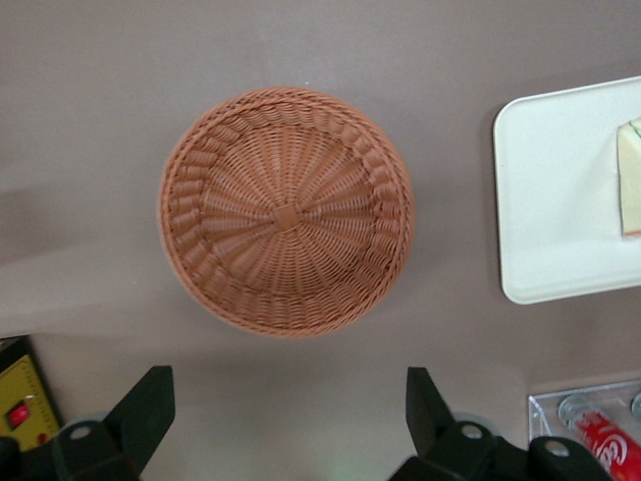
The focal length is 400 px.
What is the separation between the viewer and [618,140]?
480mm

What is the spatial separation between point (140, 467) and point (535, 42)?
541 mm

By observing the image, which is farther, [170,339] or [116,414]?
[170,339]

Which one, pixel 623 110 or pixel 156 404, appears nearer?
pixel 156 404

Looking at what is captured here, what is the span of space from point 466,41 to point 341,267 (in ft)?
1.00

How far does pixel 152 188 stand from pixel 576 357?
0.63 m

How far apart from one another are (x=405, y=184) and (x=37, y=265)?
1.614 feet

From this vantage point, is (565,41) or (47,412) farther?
(47,412)

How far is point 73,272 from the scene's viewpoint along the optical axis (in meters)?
0.53

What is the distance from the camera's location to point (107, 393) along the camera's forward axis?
1.914 feet

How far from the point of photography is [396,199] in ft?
1.48

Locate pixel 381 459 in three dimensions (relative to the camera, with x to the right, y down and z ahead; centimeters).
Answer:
(9.6, 34.4, 61.3)

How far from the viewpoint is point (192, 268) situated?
0.48 metres

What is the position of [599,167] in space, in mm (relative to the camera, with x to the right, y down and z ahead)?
(349, -91, 490)

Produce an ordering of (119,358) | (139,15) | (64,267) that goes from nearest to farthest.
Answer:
(139,15)
(64,267)
(119,358)

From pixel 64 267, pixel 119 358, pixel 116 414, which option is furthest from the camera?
pixel 119 358

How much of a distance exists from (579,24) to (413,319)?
0.40m

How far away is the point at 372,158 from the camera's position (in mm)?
450

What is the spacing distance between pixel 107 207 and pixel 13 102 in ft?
0.51

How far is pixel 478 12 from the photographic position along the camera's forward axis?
1.465 feet

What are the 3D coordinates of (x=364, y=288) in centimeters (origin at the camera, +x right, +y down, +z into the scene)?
(5.5, 6.1, 49.4)

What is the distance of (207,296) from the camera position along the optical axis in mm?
484

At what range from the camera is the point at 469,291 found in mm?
538
